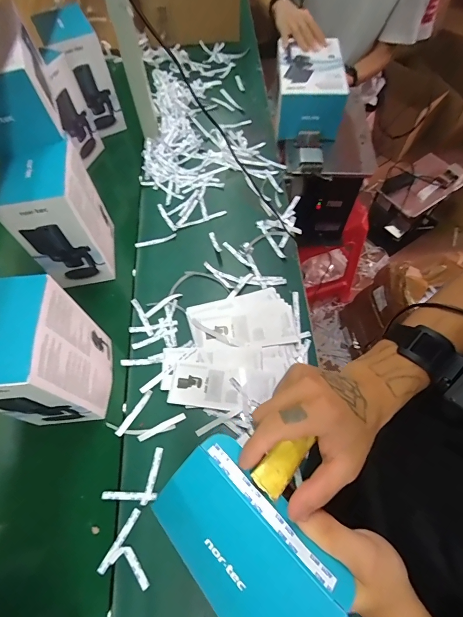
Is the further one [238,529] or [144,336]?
[144,336]

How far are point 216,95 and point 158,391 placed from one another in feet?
2.83

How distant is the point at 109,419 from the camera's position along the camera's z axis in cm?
59.5

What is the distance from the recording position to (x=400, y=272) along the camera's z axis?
110.6 cm

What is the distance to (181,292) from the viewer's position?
2.299 feet

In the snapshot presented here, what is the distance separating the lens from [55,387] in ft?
1.46

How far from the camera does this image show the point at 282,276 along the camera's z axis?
711 millimetres

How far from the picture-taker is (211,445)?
273mm

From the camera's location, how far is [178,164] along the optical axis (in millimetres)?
863

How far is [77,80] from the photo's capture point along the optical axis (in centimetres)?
76.6

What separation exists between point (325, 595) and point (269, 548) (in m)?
0.04

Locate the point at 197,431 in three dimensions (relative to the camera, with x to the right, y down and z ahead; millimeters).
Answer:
(-57, 207, 577)

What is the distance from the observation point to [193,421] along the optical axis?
1.916 ft

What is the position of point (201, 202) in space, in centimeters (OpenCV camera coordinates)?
(-7.0, -25.0, 81.2)

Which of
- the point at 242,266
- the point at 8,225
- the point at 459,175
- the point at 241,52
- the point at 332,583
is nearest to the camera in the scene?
the point at 332,583

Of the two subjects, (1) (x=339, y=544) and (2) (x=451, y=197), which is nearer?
(1) (x=339, y=544)

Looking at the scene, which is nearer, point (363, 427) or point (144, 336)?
point (363, 427)

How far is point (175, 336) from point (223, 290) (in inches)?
5.45

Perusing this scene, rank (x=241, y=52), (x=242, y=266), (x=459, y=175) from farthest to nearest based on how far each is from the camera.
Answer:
1. (x=459, y=175)
2. (x=241, y=52)
3. (x=242, y=266)

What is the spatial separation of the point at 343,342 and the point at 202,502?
1.26 metres

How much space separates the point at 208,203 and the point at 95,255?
0.976 feet

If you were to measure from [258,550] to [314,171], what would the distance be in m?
0.76

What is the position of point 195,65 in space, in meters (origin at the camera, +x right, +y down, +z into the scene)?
(-0.111, -0.745, 1.050)
